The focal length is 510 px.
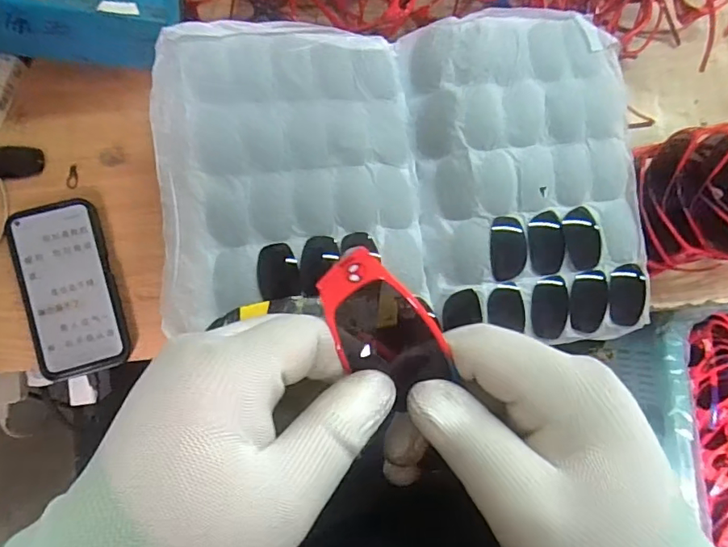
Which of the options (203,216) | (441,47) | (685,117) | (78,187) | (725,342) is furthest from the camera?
(725,342)

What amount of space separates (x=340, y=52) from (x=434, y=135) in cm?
10.6

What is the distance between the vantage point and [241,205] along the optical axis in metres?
0.414

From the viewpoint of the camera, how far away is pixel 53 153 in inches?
19.85

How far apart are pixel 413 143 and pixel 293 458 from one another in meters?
0.348

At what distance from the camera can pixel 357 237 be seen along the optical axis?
43.4 cm

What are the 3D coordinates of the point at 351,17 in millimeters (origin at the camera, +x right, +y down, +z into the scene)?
(-13, -267, 537)

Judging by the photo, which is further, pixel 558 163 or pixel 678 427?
pixel 678 427

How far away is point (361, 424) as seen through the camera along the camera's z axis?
0.180 metres

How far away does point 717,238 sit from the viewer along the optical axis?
50.6cm

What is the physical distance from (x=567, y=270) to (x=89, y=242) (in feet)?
1.466

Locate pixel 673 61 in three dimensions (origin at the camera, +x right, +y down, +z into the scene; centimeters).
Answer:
(36.2, -24.8, 60.5)

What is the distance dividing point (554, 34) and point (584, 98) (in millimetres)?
64

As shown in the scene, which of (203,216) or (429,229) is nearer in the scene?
(203,216)

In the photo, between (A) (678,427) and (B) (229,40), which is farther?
(A) (678,427)

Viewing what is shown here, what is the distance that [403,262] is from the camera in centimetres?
43.8

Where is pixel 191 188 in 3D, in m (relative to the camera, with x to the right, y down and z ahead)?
(-0.136, -0.067, 0.402)

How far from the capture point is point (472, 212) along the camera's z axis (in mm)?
444

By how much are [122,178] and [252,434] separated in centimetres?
43.4

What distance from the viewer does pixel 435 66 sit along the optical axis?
1.481ft

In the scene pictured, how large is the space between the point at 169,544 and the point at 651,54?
0.689 meters

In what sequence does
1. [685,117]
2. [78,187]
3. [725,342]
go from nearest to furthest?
[78,187] < [685,117] < [725,342]

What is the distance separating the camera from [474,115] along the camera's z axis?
44.3 cm
